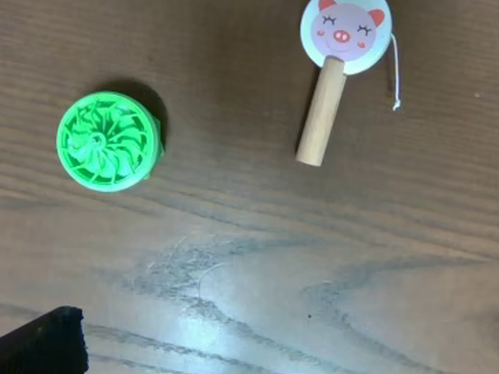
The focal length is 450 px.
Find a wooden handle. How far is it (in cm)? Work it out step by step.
Pixel: (332, 78)
Endpoints: (307, 164), (338, 58)
Apparent size = √((338 − 307)² + (164 − 58)²) = 110 px
True size ≈ 5.9 cm
Distance from the camera = focal length × true size / apparent size = 450 × 5.9 / 110 = 24.1 cm
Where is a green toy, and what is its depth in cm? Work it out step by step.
Pixel: (110, 147)
Endpoints: (65, 115), (151, 169)
Apparent size = √((151 − 65)² + (169 − 115)²) = 102 px
True size ≈ 5.2 cm
Distance from the camera = focal length × true size / apparent size = 450 × 5.2 / 102 = 22.9 cm
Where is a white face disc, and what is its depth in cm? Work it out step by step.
Pixel: (347, 14)
Endpoints: (303, 13), (388, 38)
Apparent size = √((388 − 303)² + (38 − 13)²) = 89 px
True size ≈ 4.9 cm
Distance from the camera = focal length × true size / apparent size = 450 × 4.9 / 89 = 24.8 cm
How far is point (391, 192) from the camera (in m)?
0.265
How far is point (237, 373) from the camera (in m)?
0.264
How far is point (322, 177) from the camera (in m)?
0.262
